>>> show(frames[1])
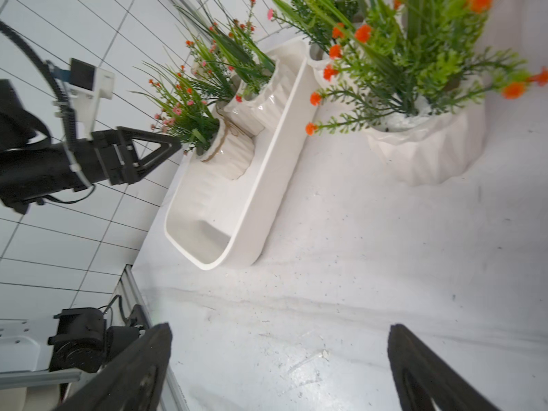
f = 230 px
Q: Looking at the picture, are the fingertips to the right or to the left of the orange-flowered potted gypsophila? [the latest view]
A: Left
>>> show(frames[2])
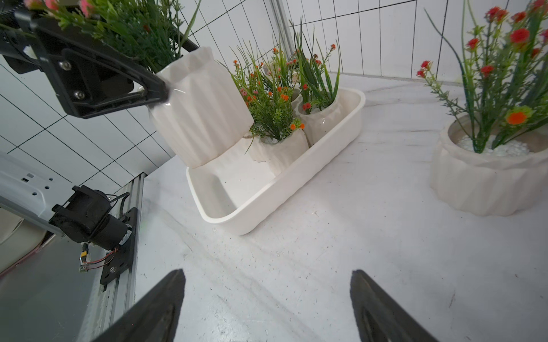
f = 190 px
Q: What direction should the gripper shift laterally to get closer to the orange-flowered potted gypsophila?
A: Right
